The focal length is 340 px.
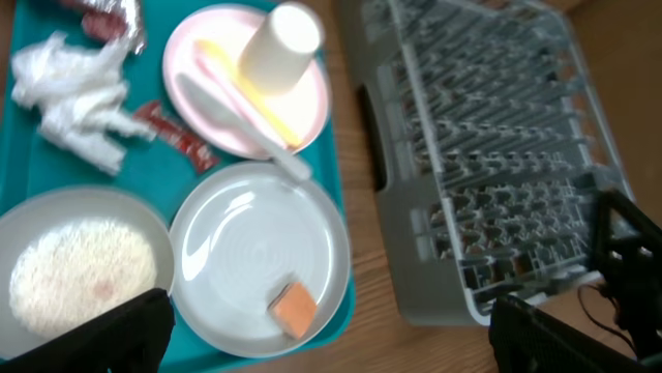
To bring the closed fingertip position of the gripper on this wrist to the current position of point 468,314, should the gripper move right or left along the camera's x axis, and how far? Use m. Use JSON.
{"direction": "right", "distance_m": 0.138}

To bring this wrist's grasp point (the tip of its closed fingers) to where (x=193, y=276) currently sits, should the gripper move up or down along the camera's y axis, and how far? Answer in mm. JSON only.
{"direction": "down", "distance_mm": 48}

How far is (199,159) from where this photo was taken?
0.329 m

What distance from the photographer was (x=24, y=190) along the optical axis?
265 millimetres

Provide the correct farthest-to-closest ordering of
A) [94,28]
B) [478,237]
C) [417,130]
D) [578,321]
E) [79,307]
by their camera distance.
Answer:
[578,321], [478,237], [417,130], [94,28], [79,307]

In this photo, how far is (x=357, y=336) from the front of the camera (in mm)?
379

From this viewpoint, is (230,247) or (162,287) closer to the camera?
(162,287)

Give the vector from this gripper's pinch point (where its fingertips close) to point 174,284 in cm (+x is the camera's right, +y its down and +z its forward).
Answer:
(-13.8, 5.2, 19.9)

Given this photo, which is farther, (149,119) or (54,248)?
(149,119)

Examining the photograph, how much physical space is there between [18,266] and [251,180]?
19.6 centimetres

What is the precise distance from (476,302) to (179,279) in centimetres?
29.3

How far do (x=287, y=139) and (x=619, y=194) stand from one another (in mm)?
350

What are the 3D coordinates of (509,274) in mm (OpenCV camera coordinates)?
(267, 130, 502)

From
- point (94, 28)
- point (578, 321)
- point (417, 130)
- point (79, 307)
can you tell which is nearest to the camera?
point (79, 307)

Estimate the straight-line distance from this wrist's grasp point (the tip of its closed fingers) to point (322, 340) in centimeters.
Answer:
27.1

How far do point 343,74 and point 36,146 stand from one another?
35.4 centimetres

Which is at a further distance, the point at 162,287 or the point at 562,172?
the point at 562,172

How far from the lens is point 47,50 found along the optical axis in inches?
10.35

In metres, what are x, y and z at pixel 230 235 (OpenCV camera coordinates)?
(-0.101, 0.048, 0.334)

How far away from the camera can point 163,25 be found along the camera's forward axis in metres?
0.359

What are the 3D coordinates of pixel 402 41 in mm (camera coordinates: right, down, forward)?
(84, -173, 398)

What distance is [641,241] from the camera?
30.6 centimetres

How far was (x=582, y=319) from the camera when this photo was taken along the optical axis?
593 mm

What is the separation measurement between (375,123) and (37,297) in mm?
378

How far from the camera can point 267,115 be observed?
0.378 metres

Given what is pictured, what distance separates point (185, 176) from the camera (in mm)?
329

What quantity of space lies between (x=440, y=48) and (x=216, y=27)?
34.4cm
